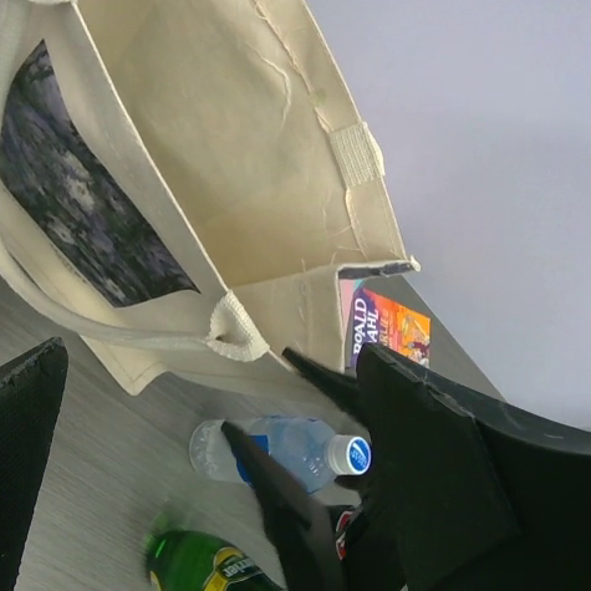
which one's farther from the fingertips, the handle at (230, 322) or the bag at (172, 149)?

The bag

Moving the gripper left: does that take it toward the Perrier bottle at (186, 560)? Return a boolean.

True

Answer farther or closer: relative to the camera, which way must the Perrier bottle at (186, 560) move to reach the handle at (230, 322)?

Closer

